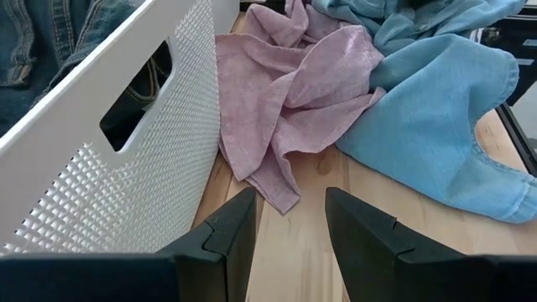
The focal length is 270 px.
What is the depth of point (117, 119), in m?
0.154
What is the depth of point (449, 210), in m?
0.305
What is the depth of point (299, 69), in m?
0.306
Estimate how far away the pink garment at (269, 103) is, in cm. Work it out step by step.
Physical size ≈ 23.9 cm
Opposite edges: (226, 158), (336, 21)
Size in the image = sqrt((336 - 226)^2 + (158 - 21)^2) = 176 px
Depth = focal length * physical size / size in the image = 270 * 23.9 / 176 = 36.7 cm
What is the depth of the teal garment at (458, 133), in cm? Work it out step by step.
Physical size ≈ 15.8 cm
Opposite edges: (428, 195), (500, 50)
Size in the image = sqrt((500 - 428)^2 + (195 - 50)^2) = 162 px
Depth = focal length * physical size / size in the image = 270 * 15.8 / 162 = 26.3 cm
